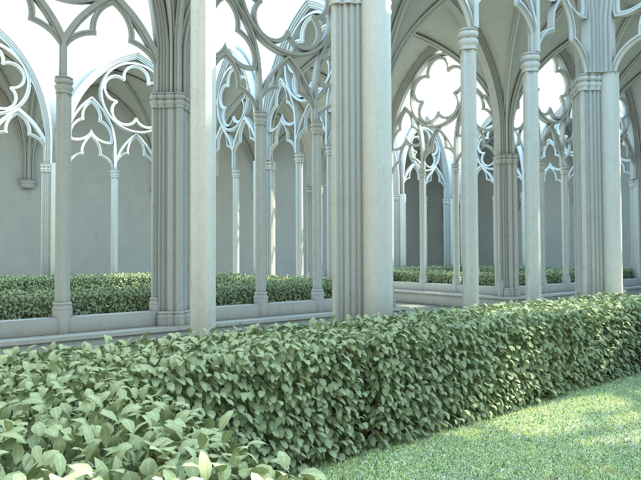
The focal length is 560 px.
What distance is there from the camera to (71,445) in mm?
1798

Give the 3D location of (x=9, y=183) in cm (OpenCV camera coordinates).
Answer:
(-1051, -192, 1877)

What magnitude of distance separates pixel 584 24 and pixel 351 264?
5.66 m

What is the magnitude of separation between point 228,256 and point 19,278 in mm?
10233

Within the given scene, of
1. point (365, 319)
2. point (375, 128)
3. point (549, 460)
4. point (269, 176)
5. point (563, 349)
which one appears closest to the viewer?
point (549, 460)

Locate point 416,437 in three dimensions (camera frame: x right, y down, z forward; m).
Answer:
(0.73, 1.50, 4.21)

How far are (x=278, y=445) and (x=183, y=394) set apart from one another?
743 mm

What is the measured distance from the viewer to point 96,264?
804 inches

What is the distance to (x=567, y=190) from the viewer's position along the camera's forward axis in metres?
16.4

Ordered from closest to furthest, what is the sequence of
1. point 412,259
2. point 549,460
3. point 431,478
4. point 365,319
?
point 431,478 < point 549,460 < point 365,319 < point 412,259

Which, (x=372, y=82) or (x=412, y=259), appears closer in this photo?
(x=372, y=82)

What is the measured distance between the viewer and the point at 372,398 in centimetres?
402

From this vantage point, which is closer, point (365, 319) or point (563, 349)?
point (365, 319)

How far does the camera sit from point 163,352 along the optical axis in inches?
130

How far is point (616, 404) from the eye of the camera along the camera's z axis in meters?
5.15

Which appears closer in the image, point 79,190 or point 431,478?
point 431,478

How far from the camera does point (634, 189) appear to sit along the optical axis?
19551 millimetres

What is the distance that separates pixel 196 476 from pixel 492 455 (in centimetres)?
294

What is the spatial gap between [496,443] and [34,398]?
10.5ft

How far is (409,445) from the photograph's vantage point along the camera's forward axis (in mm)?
4064

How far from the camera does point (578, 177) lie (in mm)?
8160

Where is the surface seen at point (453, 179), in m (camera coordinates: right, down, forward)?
(3.82, -1.74, 15.96)

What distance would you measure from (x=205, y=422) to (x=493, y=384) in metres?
3.55
